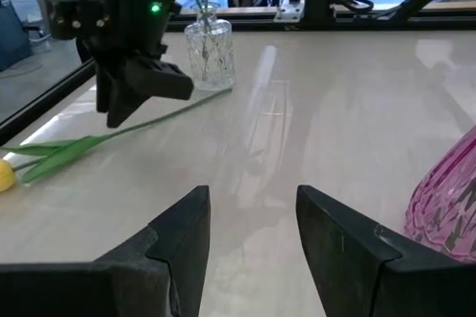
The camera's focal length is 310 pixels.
Is the green leaf at pixel 68,153 rightward of where the gripper currently is?
Answer: No.
Is the purple vase rightward of where the gripper currently is?
Answer: Yes.
how much further does the gripper need to advance to be level with the green leaf at pixel 68,153
Answer: 22.3 centimeters.
How far does the TCP still need to travel forward to reach the level of the purple vase?
Answer: 6.6 centimeters.
For the purple vase, give the up-or-down offset from the gripper's boresight in the wrist image.
Answer: Down 4.5 centimeters.
